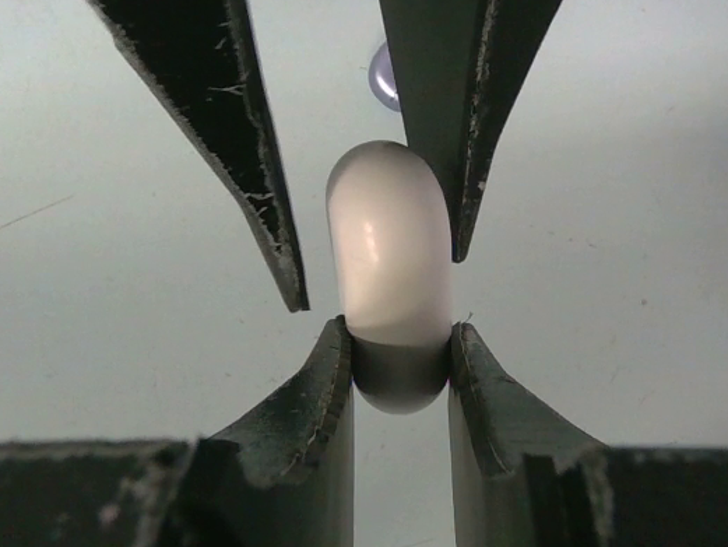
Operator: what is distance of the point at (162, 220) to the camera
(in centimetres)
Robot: 39.9 cm.
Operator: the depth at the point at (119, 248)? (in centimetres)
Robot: 39.7 cm.
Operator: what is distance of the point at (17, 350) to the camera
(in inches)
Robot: 15.4 in.
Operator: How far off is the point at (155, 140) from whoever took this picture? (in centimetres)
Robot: 39.9 cm.
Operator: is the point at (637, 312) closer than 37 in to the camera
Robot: Yes.
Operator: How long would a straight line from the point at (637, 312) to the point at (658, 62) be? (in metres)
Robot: 0.186 m.
